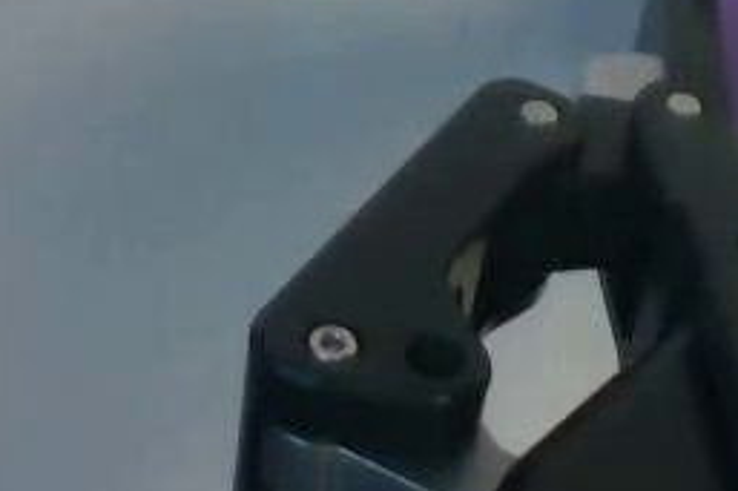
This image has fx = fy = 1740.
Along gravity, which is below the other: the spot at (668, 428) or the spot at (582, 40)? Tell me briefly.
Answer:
The one that's lower is the spot at (582, 40).
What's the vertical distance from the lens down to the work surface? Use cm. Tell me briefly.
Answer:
The camera is 25.0 centimeters above the work surface.
